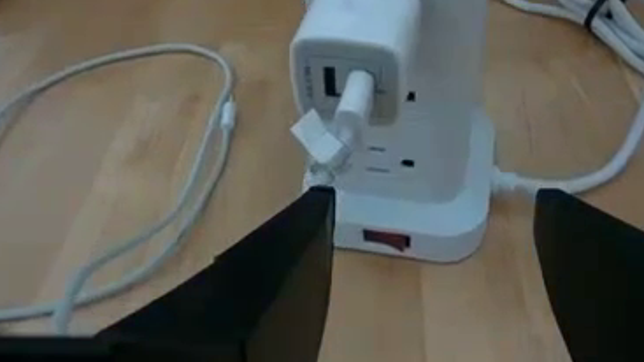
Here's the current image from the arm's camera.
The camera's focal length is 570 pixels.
If the gripper were to line up with the white adapter seen at (358, 57), would it shift left or right?
Answer:
Left.
Is the robot's tool lined up with the USB plug seen at (346, 108), allowing 0.05 m of error? Reply YES or NO.
Answer:
YES.
sideways + vertical offset from gripper axis to the white socket tower seen at (400, 2)
Give it in m.
Answer:
0.004 m left and 0.030 m up.
In the approach direction, what's the distance between the fingertips and the white adapter seen at (358, 57), in m?
Answer:
Approximately 0.051 m.
